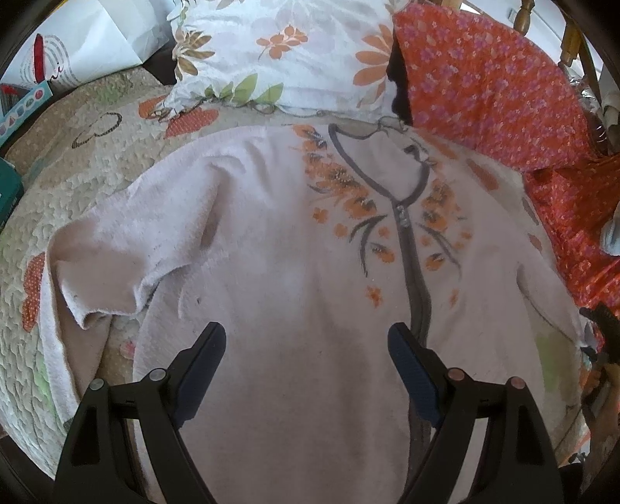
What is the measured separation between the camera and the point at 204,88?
29.3 centimetres

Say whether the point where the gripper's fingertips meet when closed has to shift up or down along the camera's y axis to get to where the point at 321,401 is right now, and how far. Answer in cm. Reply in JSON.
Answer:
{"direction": "down", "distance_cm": 6.2}

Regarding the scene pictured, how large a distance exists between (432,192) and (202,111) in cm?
36.6

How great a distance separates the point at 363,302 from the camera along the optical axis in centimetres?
18.9

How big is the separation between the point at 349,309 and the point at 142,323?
0.164 meters

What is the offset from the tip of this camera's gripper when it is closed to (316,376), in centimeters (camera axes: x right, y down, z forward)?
(0.7, 4.7, 2.2)

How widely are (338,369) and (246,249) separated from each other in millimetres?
125

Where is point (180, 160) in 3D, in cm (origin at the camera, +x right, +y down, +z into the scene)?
(-15.6, -12.3, 24.7)

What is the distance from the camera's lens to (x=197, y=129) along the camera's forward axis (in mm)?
281

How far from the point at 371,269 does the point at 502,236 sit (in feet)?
0.792

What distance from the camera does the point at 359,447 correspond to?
12.6 centimetres

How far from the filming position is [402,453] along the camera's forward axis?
0.402 feet

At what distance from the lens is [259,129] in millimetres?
298

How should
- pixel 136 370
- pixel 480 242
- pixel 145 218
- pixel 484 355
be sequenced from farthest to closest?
pixel 480 242
pixel 145 218
pixel 484 355
pixel 136 370

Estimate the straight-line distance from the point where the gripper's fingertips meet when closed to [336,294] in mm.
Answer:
65

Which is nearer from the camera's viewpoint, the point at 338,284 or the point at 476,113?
the point at 338,284

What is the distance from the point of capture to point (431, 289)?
0.195 metres

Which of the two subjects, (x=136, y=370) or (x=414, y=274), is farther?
(x=414, y=274)

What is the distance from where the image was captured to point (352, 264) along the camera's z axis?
8.17 inches

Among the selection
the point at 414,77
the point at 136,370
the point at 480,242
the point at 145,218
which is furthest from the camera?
the point at 414,77

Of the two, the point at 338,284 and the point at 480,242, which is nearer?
the point at 338,284

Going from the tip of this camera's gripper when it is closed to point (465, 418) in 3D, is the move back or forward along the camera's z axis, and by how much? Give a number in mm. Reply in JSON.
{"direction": "back", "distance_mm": 84}

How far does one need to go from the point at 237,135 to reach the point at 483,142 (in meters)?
0.574

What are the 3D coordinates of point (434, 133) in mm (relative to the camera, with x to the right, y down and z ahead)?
(305, -302, 452)

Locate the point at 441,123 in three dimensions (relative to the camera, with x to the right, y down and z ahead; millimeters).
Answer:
(316, -318, 425)

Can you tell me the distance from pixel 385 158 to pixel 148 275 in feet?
0.987

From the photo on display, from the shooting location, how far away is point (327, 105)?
33.5 centimetres
